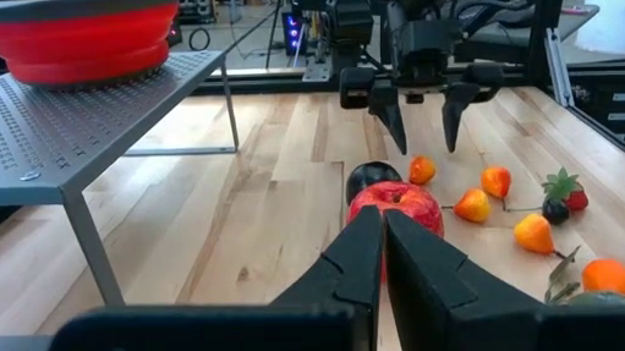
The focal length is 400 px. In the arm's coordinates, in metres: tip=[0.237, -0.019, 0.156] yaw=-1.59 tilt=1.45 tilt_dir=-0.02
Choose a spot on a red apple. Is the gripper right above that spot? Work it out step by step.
Red apple: pixel (396, 195)
Spot straight below the gripper: below the picture
Gap right in the picture ≈ 0.029 m
Gap up in the picture ≈ 0.185 m
Picture right, in the arm's axes = (cos(yaw), sin(yaw)) = (cos(-1.59), sin(-1.59)) = (-0.019, -1.000)
Picture up, in the arm's axes = (-sin(yaw), cos(yaw)) = (1.000, -0.019)
Move = gap right × picture right + gap up × picture up = 0.029 × (-0.019, -1.000) + 0.185 × (1.000, -0.019) = (0.184, -0.033) m
Target = tip + move = (0.237, -0.019) + (0.184, -0.033) = (0.421, -0.052) m
Length of the move = √(0.184² + (-0.033)²) = 0.187 m
Lined up (within 0.02 m)? 0.187 ≥ 0.02, so no
